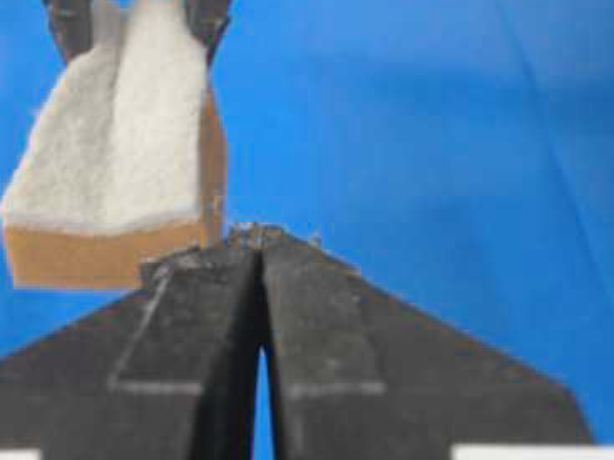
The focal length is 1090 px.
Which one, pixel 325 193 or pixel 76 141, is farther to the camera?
pixel 325 193

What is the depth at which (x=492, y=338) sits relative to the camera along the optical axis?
45.7 centimetres

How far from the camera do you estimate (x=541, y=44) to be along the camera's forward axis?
610mm

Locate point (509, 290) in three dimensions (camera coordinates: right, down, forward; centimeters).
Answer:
(8.8, 2.6, 47.8)

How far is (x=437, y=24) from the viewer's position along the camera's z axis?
0.620m

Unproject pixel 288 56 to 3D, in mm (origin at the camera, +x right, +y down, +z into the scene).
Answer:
(-10, -95, 593)

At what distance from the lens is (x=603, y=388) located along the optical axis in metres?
0.439

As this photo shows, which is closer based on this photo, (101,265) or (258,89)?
(101,265)

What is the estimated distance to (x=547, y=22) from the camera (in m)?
0.625

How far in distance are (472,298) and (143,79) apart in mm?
201

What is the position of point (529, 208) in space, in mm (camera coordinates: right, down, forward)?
(105, -10, 515)

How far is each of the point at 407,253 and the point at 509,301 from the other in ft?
0.166

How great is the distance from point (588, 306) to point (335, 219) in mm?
119

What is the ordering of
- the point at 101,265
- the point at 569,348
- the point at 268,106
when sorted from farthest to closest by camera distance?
the point at 268,106 > the point at 569,348 > the point at 101,265

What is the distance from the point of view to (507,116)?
564 millimetres

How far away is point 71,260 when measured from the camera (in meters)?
0.295

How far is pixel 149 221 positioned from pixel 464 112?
1.009 feet

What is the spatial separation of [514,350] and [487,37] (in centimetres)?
22.5

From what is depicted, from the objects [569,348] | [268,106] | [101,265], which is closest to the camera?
[101,265]

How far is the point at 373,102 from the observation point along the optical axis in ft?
1.862

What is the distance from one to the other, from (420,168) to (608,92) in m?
0.122

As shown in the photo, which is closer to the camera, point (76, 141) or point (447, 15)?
point (76, 141)

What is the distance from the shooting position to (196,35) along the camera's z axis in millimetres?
352
